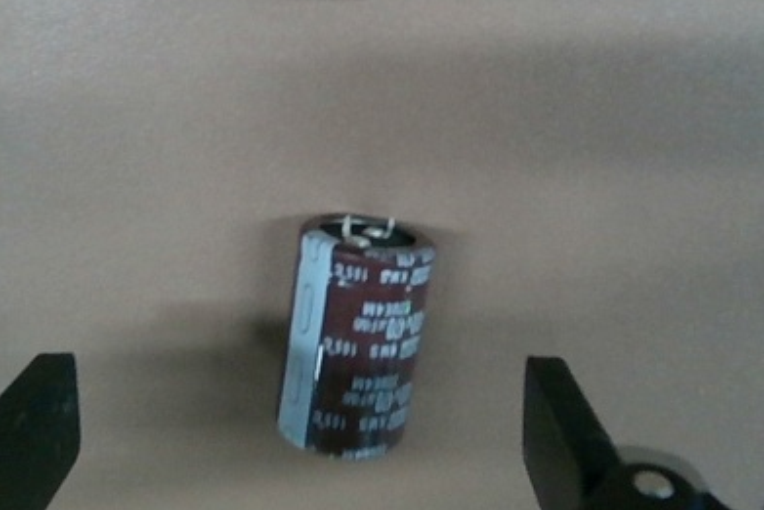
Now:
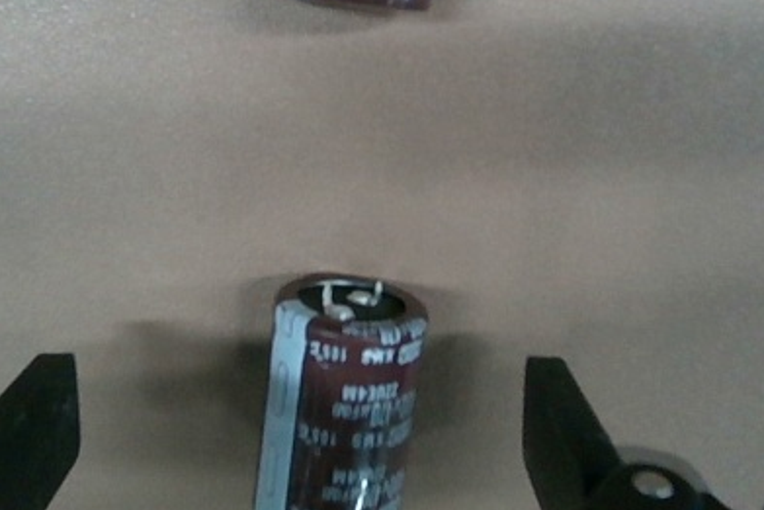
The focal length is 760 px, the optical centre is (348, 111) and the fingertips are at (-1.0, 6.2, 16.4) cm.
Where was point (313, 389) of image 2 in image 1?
[336, 306]
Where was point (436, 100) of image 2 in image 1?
[443, 59]
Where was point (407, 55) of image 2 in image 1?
[417, 18]
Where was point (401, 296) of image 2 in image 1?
[411, 233]
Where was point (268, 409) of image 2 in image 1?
[293, 329]
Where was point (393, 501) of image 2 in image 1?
[403, 408]
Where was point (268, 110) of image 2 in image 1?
[292, 65]
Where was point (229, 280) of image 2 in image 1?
[253, 220]
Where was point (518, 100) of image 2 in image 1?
[514, 61]
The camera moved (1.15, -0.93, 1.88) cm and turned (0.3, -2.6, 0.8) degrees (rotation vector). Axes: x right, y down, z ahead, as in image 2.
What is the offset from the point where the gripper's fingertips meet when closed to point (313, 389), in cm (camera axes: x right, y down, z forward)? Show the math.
In image 1: (336, 306)
Lens distortion: small
Without the rotation = (336, 306) rotated by (-0.3, 2.6, -0.8) degrees = (373, 310)
Shift in y = 310 − 389 = -79 px
Pixels from centre = 310 − 111 = 199 px
Depth = (focal length × move down − pixels from centre × move ahead) / shift = (760 × (-0.93) − 199 × 1.88) / (-79) = (-706.8 − 374.12) / (-79) = -1080.92 / (-79) = 13.7 cm
Right of the camera = (x − centre x) × depth / focal length = (313 − 348) × 13.7 / 760 = -0.6 cm
Down from the camera = (y − centre y) × depth / focal length = (389 − 111) × 13.7 / 760 = 5.0 cm
From the fingertips = (right, down, depth) − fingertips = (-0.6, 5.0, 13.7) − (-1.0, 6.2, 16.4) = (0.4, -1.2, -2.7) cm
Between the fingers? maybe
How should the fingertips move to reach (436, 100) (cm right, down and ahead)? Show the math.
In image 1: (443, 59)
Lens distortion: small
Without the rotation = (443, 59) rotated by (-0.3, 2.6, -0.8) degrees = (477, 61)
Shift in x = 477 − 436 = 41 px
Pixels from centre = 477 − 348 = 129 px
Depth = (focal length × move right − pixels from centre × move ahead) / shift = (760 × 1.15 − 129 × 1.88) / 41 = (874 − 242.52) / 41 = 631.48 / 41 = 15.4 cm
Right of the camera = (x − centre x) × depth / focal length = (436 − 348) × 15.4 / 760 = 1.8 cm
Down from the camera = (y − centre y) × depth / focal length = (100 − 111) × 15.4 / 760 = -0.2 cm
From the fingertips = (right, down, depth) − fingertips = (1.8, -0.2, 15.4) − (-1.0, 6.2, 16.4) = (2.8, -6.4, -1.0) cm
Between the fingers? no
